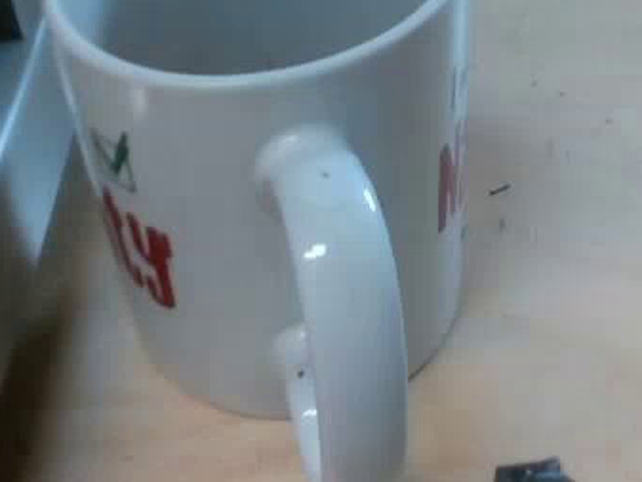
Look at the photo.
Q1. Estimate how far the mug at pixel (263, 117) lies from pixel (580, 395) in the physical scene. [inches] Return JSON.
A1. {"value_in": 4.2}

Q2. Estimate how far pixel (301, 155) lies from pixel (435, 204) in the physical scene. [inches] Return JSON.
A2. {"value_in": 1.9}

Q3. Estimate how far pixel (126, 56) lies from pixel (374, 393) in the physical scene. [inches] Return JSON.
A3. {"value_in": 3.9}

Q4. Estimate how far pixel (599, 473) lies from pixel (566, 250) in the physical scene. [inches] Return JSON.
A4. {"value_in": 2.7}

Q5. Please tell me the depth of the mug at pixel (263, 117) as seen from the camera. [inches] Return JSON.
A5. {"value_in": 8.0}

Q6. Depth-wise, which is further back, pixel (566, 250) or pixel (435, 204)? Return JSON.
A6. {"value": "pixel (566, 250)"}

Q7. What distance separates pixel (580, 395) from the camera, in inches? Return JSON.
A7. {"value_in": 10.4}

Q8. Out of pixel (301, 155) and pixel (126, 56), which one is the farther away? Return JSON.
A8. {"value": "pixel (126, 56)"}

